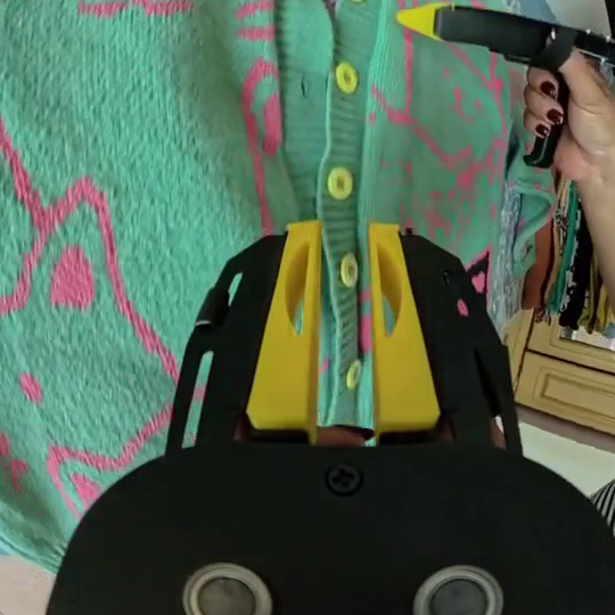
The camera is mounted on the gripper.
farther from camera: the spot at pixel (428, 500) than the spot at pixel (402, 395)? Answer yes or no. No.
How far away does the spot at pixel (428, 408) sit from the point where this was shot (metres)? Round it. It's roughly 0.07 m from the lens.
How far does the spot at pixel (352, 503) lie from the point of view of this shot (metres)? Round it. Maybe 0.05 m.
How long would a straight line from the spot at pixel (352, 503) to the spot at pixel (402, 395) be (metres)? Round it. Roughly 0.03 m in a straight line.
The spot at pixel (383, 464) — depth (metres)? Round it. 0.06 m.
